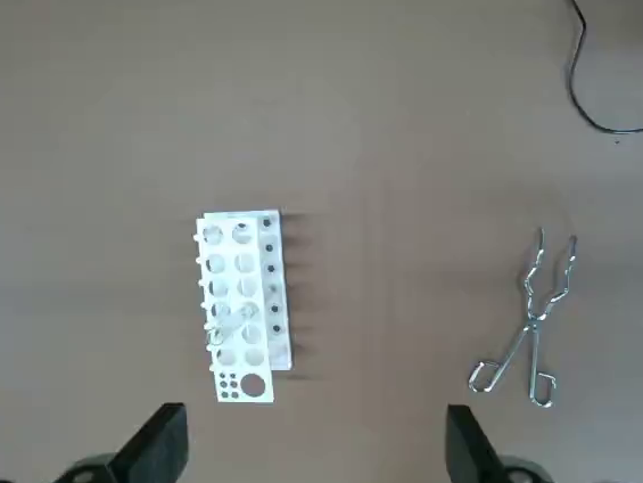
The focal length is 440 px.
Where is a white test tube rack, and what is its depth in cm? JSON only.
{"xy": [241, 304], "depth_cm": 50.3}
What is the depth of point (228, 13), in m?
0.526
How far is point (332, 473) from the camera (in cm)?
64.8
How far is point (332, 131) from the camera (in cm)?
54.2
